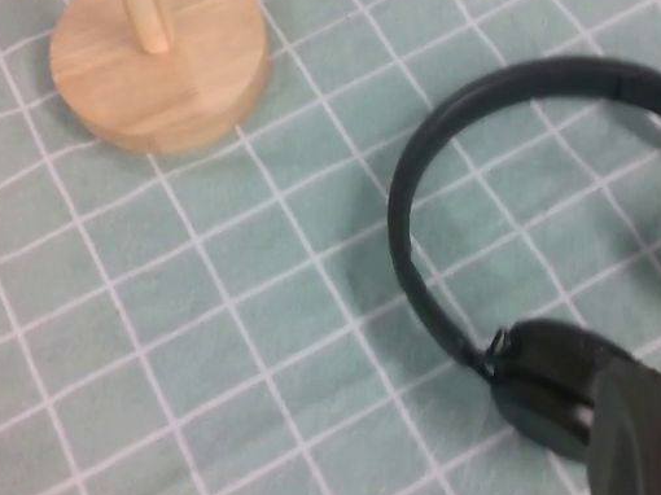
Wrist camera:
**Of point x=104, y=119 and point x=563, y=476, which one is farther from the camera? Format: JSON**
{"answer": "point x=104, y=119"}

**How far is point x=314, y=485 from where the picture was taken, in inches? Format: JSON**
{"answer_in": 13.4}

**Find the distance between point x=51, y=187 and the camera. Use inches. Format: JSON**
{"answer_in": 17.0}

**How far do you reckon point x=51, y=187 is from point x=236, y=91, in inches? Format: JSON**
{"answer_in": 4.5}

